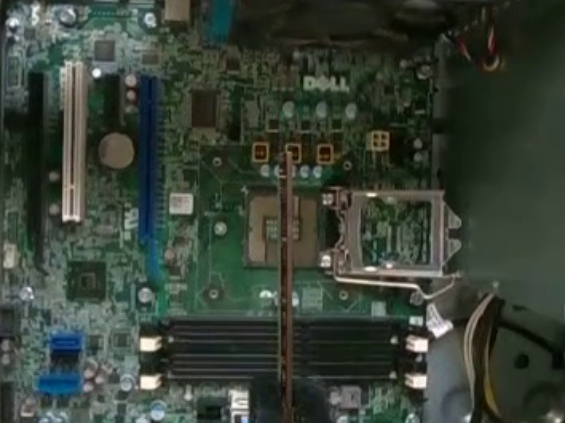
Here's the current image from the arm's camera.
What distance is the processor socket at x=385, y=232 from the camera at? Around 37.2 cm
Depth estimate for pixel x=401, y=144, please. Around 37.0 cm
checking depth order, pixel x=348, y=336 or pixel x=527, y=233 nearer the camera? Pixel x=527, y=233
